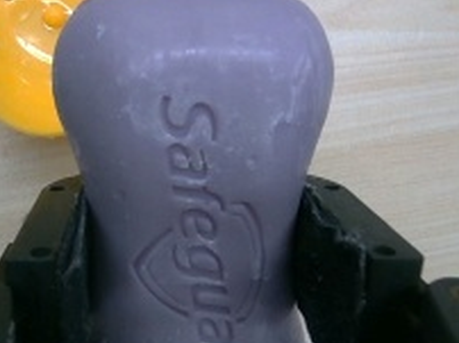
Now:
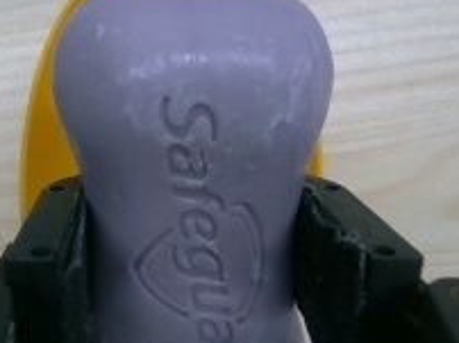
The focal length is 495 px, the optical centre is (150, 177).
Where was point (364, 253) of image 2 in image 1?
on the gripper
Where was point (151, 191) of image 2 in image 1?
moved
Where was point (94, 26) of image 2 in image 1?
moved
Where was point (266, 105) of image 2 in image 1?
moved
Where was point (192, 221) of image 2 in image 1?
moved
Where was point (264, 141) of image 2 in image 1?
moved
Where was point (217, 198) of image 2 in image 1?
moved
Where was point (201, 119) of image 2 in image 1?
moved
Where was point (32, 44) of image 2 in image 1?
out of view
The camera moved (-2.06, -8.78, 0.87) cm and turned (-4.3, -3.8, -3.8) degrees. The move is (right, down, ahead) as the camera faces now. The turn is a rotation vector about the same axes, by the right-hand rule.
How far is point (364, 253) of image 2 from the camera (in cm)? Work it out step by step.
Match in image 1: it moves with the camera, so can't triangulate
Estimated depth ≈ 7.2 cm
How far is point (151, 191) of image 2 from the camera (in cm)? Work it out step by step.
Match in image 1: it moved, so can't triangulate
Estimated depth ≈ 7.8 cm
